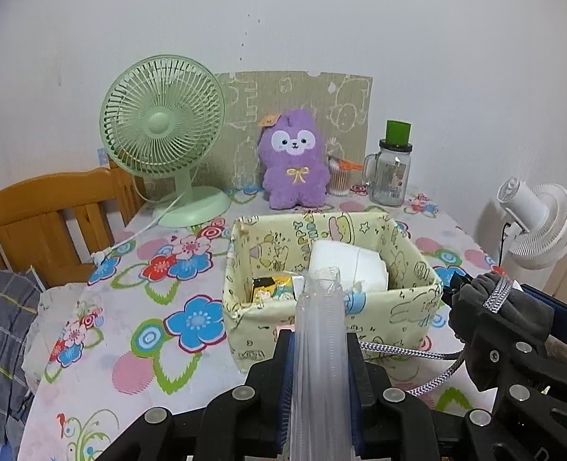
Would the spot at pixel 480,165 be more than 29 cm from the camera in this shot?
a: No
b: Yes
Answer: b
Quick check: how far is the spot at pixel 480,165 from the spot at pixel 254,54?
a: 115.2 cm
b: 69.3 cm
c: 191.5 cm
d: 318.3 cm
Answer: b
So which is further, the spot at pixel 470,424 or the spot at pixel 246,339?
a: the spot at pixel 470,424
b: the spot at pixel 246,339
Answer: b
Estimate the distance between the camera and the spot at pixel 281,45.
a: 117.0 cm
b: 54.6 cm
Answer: b
